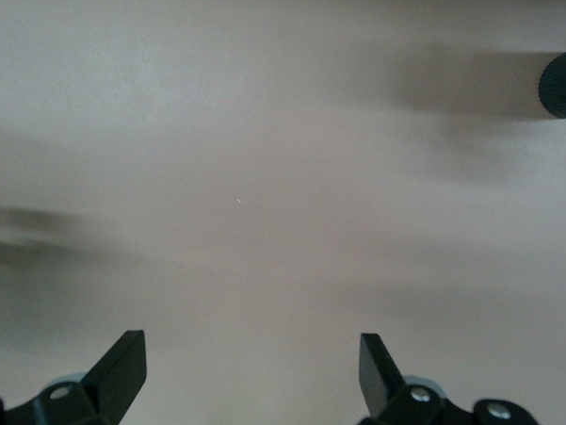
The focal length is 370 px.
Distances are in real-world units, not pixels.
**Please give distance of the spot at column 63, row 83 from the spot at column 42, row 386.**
54 centimetres.

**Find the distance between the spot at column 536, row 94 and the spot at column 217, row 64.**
48 centimetres.

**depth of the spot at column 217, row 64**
55 centimetres.

